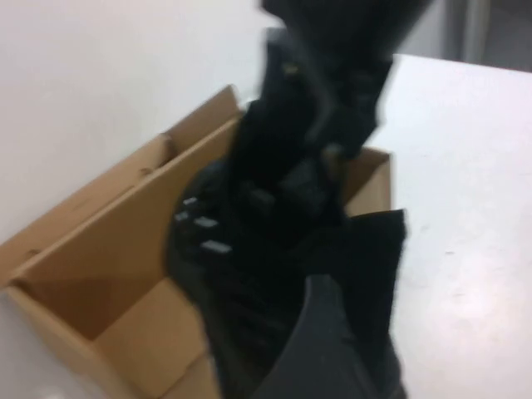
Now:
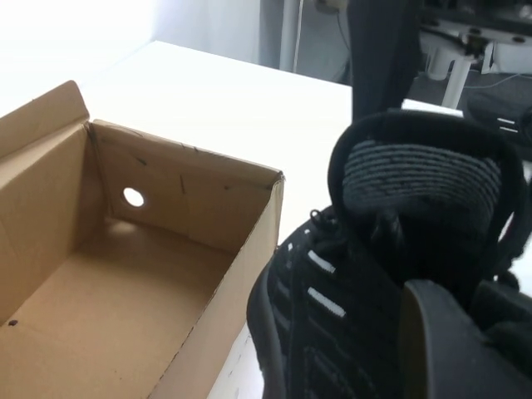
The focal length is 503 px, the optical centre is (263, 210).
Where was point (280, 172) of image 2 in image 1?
[390, 154]
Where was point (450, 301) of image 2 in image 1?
on the gripper
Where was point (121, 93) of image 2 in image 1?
hidden
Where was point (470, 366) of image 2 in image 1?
on the gripper
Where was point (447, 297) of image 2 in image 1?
on the gripper
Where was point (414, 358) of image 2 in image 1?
on the gripper
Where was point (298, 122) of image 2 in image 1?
[446, 114]
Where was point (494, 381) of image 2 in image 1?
on the gripper
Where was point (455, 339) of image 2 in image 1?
on the gripper
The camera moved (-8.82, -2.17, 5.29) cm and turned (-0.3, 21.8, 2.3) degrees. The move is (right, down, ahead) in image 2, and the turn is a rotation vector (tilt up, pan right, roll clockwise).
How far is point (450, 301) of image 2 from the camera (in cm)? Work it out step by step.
Match in image 1: it moves with the camera, so can't triangulate
Estimated depth: about 9.7 cm
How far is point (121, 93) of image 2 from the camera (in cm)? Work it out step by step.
Match in image 1: hidden, so can't triangulate
Estimated depth: about 79.5 cm
